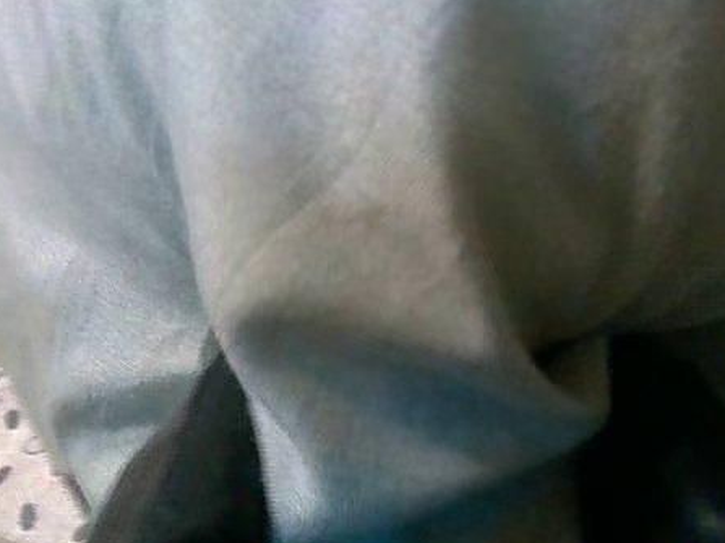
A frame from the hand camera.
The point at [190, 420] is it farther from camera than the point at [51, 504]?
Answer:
Nope
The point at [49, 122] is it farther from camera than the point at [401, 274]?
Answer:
Yep
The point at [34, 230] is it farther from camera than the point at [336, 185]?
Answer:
Yep
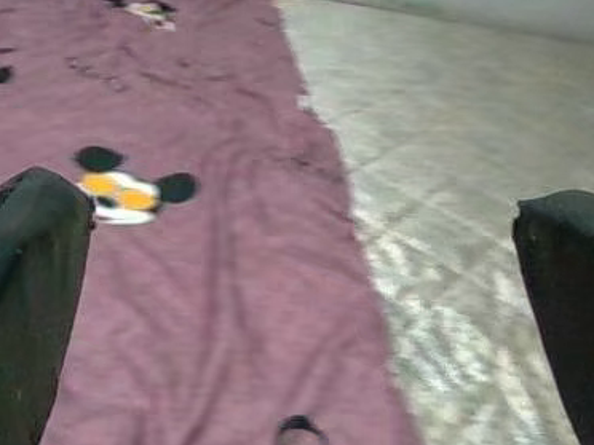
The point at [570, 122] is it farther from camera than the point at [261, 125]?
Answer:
Yep
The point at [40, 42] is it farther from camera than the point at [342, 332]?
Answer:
Yep
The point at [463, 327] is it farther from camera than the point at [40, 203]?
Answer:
Yep
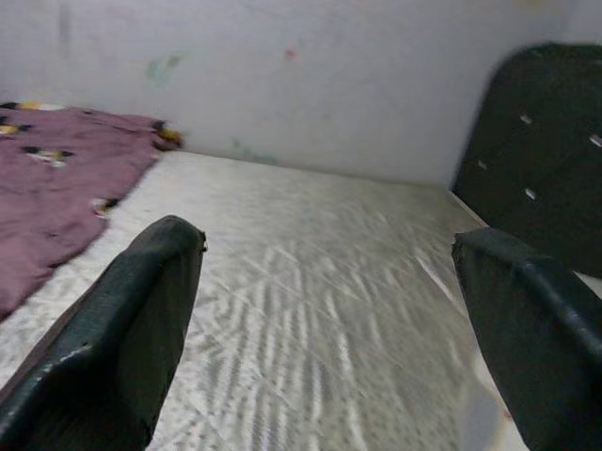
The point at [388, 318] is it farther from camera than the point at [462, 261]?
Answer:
Yep
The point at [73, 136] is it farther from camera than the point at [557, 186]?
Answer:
Yep
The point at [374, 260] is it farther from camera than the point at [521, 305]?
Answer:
Yep
